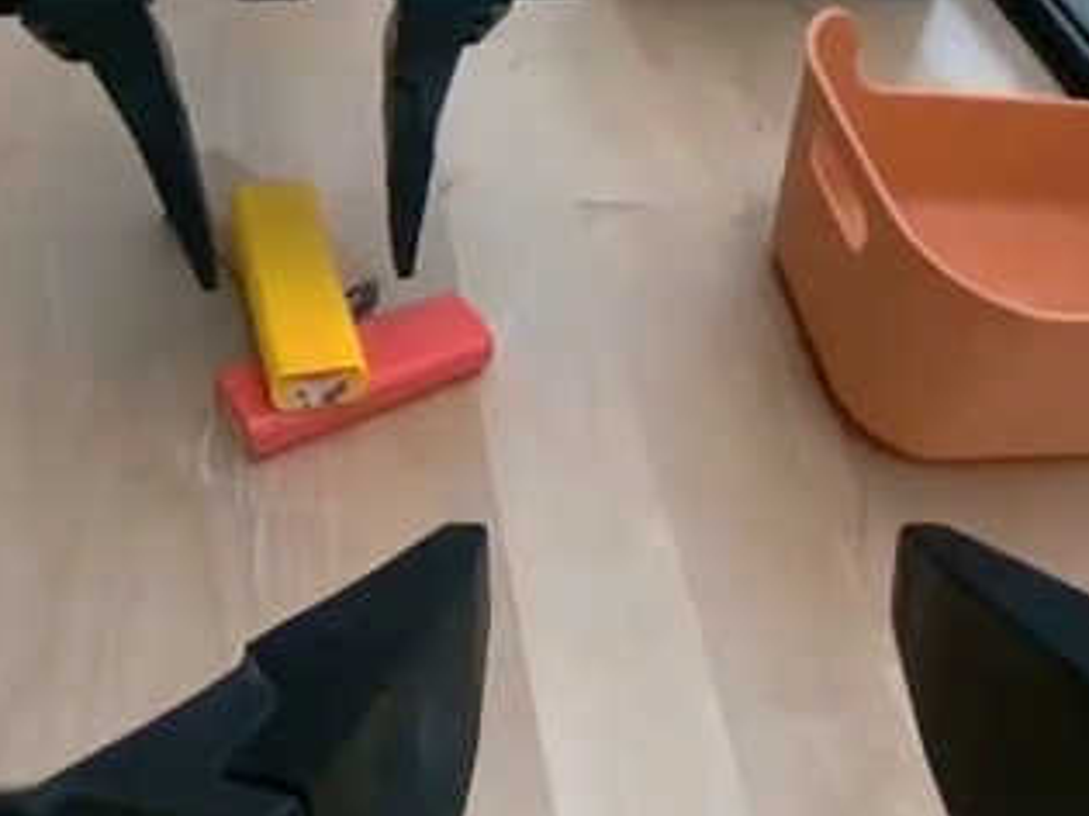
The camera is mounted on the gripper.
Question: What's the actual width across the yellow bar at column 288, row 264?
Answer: I'd estimate 25 millimeters.

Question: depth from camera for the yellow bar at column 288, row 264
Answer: 305 millimeters.

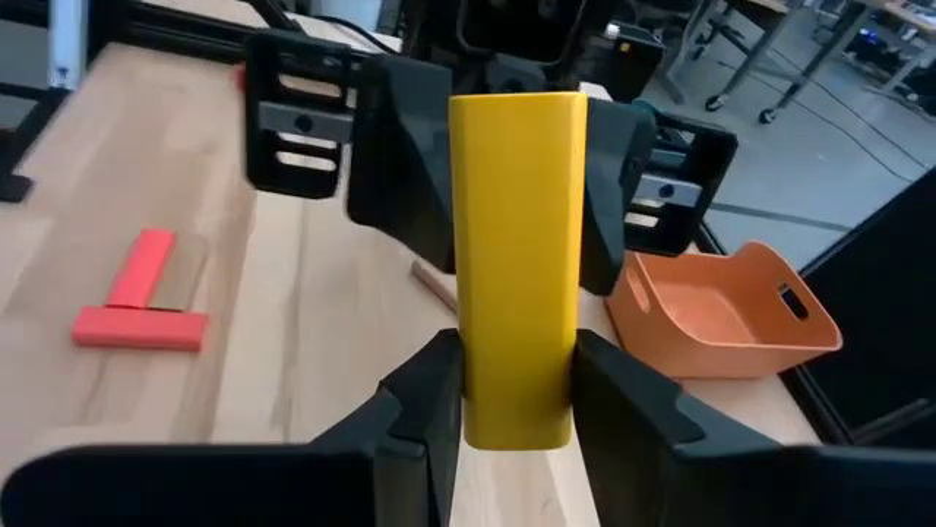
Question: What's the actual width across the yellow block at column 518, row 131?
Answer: I'd estimate 23 millimeters.

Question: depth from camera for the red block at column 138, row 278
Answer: 336 millimeters.

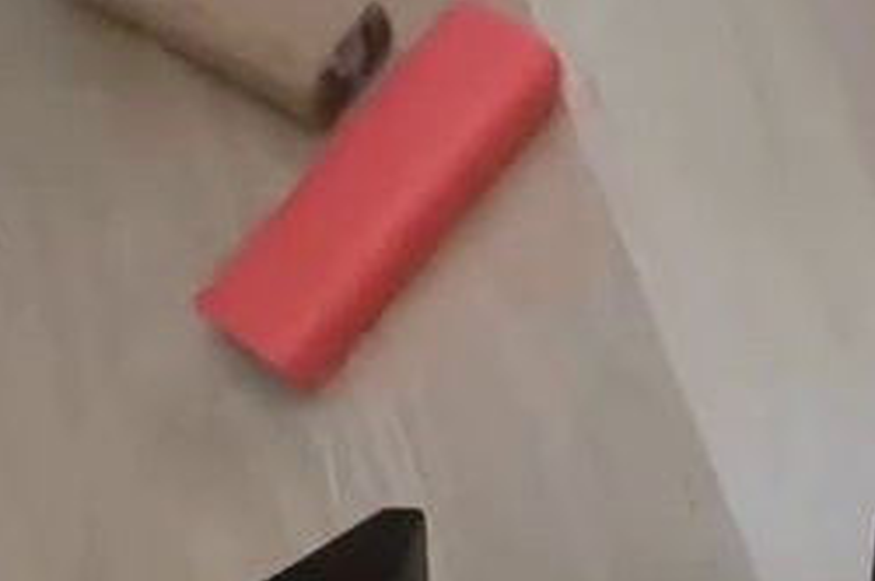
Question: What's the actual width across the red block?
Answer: I'd estimate 26 millimeters.

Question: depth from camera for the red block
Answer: 198 millimeters.

